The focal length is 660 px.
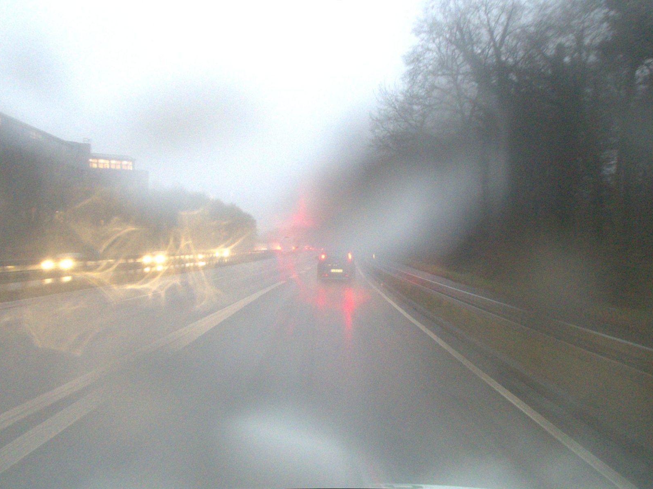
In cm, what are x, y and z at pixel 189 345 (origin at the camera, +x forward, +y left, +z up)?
(1021, 211, -148)

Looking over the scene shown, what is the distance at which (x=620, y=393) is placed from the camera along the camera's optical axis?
6382mm

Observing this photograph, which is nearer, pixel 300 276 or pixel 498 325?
pixel 498 325

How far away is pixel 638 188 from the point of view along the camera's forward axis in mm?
17170

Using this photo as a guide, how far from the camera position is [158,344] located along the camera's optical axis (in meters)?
10.2

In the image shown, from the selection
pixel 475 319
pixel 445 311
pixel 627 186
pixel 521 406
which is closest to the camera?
pixel 521 406

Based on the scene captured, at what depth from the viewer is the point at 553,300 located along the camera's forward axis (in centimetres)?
1967

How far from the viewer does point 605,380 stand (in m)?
6.91

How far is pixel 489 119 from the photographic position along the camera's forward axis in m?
45.1

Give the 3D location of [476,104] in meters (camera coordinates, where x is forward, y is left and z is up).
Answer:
(45.28, -10.37, 9.22)

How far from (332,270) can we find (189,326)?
50.5 ft

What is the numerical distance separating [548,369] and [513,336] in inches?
107

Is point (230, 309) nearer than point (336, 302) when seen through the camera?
Yes

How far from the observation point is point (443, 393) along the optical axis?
7034 mm

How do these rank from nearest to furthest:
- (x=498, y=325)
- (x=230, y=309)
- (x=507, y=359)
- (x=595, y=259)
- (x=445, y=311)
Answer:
(x=507, y=359), (x=498, y=325), (x=445, y=311), (x=230, y=309), (x=595, y=259)

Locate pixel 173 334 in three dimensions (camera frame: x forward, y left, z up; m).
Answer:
(11.16, 2.58, -1.46)

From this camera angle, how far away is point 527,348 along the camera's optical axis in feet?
30.4

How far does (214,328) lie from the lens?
1230 cm

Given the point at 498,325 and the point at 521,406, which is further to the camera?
the point at 498,325

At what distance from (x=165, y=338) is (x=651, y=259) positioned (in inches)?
601

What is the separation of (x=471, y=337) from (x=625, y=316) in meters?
5.98

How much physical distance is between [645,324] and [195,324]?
30.8 ft

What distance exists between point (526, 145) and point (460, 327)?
37.0 feet
